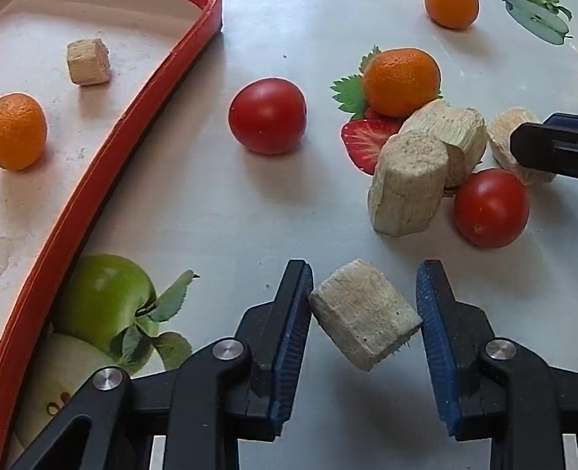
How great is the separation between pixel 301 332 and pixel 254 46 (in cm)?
16.3

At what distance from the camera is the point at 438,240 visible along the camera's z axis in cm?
16.0

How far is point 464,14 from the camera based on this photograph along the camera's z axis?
206 millimetres

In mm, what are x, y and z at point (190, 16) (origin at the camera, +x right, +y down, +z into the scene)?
(-62, -122, 208)

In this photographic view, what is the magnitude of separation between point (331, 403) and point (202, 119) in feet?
0.435

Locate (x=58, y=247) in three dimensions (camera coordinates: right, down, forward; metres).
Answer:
(-0.082, 0.008, 0.128)

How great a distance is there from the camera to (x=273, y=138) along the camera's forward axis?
0.526 ft

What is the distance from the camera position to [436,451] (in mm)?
124

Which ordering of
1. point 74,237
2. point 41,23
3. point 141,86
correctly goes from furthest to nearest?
point 41,23 → point 141,86 → point 74,237

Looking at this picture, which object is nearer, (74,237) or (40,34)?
(74,237)

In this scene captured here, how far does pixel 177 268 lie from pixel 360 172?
8.6 cm

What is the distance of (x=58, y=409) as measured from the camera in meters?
0.126

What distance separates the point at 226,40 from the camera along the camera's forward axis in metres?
0.207

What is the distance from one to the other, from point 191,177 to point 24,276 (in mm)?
86

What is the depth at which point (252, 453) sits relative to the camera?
12.5 cm

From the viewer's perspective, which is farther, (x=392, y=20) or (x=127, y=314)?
(x=392, y=20)

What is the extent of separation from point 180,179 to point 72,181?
5.1cm

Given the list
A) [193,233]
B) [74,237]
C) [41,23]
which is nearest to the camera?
[74,237]

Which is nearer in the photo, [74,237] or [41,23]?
[74,237]

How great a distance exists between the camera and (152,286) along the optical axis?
0.149m

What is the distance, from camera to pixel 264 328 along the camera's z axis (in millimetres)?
93

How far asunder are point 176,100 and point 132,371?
0.124m

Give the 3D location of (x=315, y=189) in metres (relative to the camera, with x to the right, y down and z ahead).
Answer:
(0.011, -0.019, 0.169)
